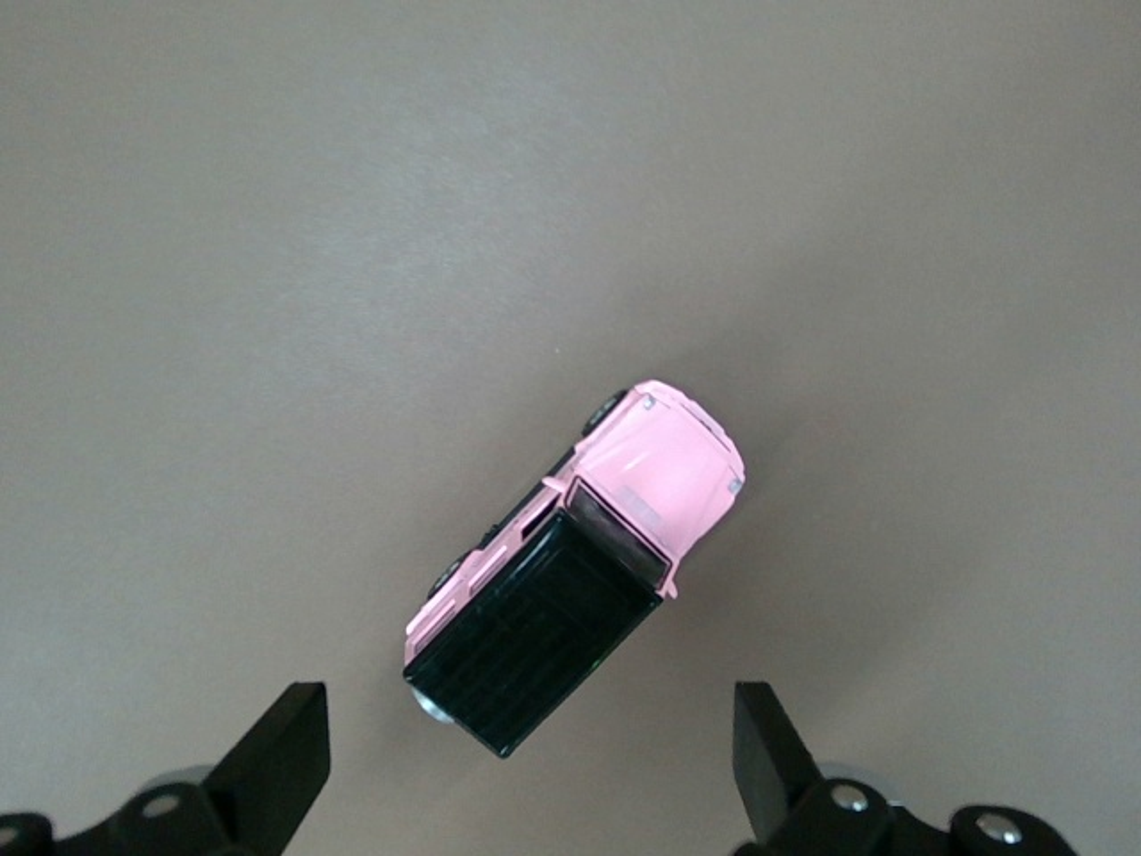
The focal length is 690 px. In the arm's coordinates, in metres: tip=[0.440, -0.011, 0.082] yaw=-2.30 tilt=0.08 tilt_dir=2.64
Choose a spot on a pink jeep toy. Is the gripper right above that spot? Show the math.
Pink jeep toy: pixel (571, 571)
Where the gripper would land: (538, 627)
Offset right in the image ≈ 0.010 m
Offset up in the image ≈ 0.016 m
Image right, in the arm's axes = (cos(yaw), sin(yaw)) = (cos(-2.30), sin(-2.30)) = (-0.666, -0.746)
Image up, in the arm's axes = (-sin(yaw), cos(yaw)) = (0.746, -0.666)
Move = offset right × image right + offset up × image up = 0.010 × (-0.666, -0.746) + 0.016 × (0.746, -0.666) = (0.005, -0.018) m
Goal = tip + move = (0.440, -0.011) + (0.005, -0.018) = (0.445, -0.029) m
Distance to move = √(0.005² + (-0.018)²) = 0.019 m
Lined up (within 0.02 m)? 0.019 < 0.02, so yes
